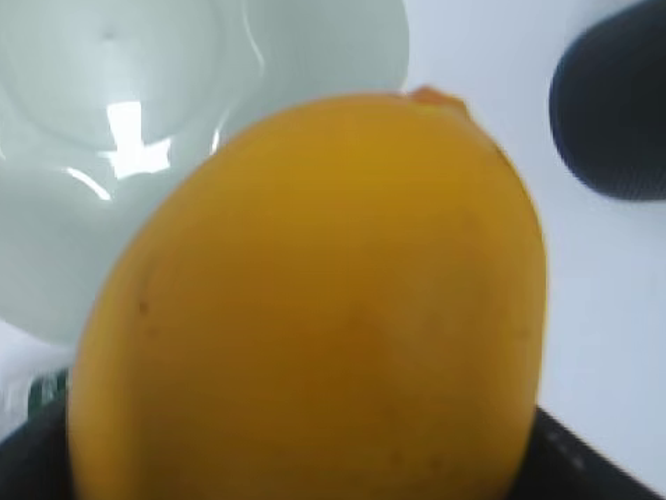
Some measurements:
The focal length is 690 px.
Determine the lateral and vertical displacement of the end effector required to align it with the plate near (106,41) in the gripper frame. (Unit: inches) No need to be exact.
3 inches left and 2 inches up
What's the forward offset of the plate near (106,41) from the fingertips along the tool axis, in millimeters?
183 millimeters
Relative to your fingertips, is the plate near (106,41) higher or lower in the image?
higher
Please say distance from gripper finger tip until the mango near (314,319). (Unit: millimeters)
50 millimeters
